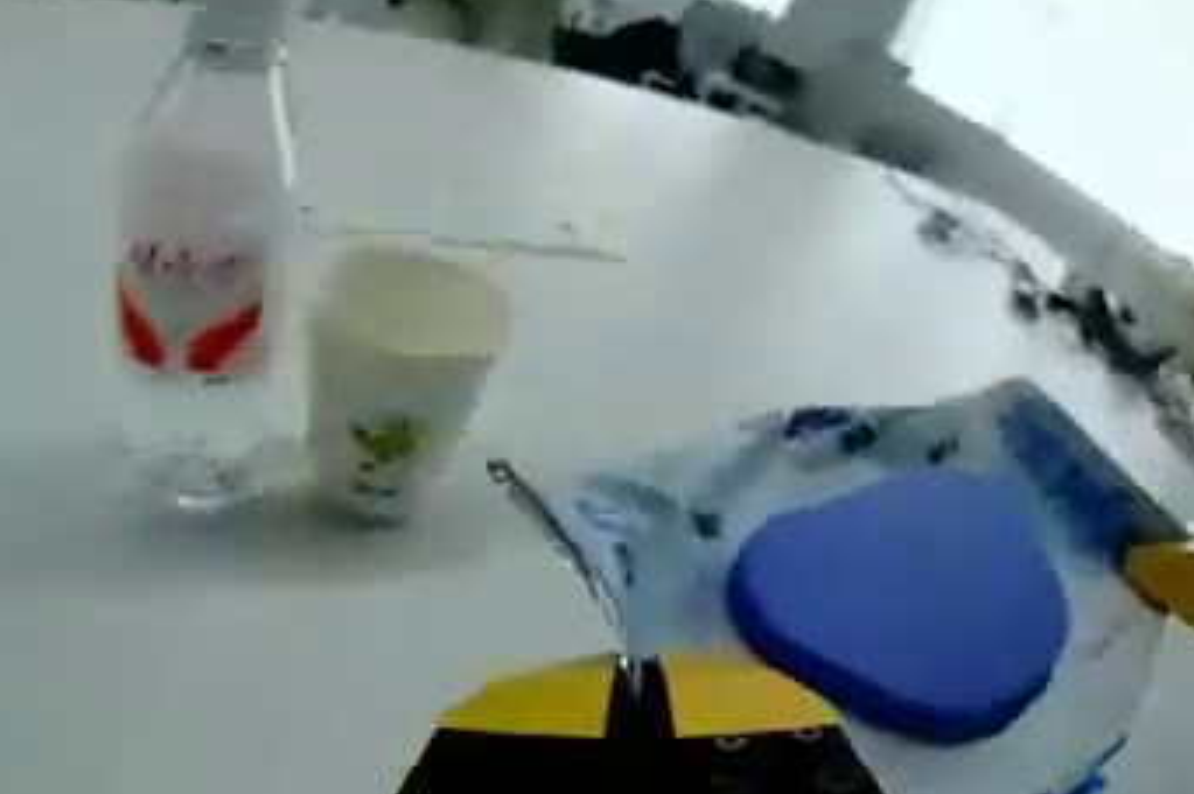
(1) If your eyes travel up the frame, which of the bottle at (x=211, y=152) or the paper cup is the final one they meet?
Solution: the bottle
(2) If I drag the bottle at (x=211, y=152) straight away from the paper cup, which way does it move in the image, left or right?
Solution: left
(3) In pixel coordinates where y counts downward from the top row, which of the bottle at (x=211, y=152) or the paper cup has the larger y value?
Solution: the paper cup
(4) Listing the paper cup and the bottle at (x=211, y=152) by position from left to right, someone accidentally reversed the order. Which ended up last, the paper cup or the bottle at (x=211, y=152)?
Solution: the bottle
